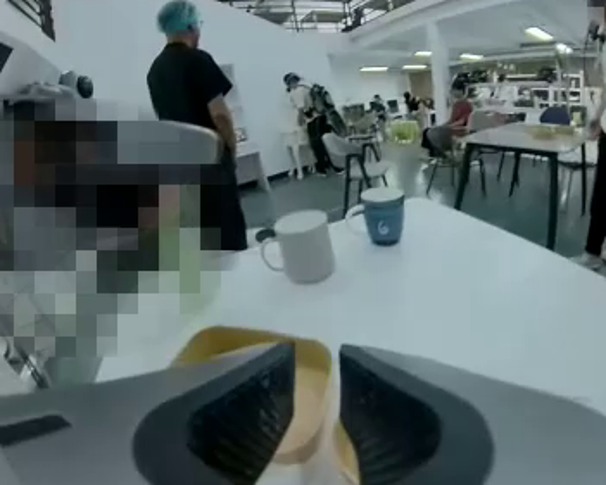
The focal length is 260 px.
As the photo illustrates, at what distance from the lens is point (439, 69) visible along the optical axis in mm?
3299

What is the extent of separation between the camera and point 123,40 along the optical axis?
7.307 feet

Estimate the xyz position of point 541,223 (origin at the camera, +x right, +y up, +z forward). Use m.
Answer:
(1.771, 0.107, 1.511)

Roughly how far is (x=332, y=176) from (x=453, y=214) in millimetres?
3270

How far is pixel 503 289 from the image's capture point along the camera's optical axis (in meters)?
0.29

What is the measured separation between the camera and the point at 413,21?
324.2 cm

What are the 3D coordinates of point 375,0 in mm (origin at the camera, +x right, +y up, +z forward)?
(1384, 4727, 3771)

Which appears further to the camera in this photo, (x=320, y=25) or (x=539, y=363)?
(x=320, y=25)

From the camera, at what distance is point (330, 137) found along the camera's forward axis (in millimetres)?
2093

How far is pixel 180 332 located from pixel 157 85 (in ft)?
3.35

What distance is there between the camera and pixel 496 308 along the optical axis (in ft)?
0.88

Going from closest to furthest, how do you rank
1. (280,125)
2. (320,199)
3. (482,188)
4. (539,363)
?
(539,363) < (482,188) < (320,199) < (280,125)

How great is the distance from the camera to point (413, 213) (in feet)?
1.75

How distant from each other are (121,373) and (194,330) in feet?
0.38

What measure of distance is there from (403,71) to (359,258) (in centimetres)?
543.1

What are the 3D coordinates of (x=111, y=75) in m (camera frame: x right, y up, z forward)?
(-2.273, 1.894, 2.304)

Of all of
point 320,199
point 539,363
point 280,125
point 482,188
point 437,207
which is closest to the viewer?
point 539,363

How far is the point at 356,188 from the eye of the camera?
8.955ft

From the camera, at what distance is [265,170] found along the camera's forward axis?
146.37 inches

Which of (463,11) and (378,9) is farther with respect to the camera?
(378,9)

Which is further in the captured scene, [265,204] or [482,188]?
[265,204]

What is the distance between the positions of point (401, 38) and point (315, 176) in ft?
10.41

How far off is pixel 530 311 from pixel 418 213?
1.052 feet
